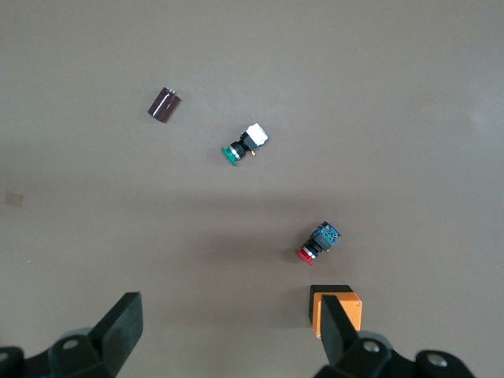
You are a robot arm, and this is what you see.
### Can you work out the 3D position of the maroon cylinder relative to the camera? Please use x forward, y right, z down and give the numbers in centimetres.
50.4, -14.5, -14.1

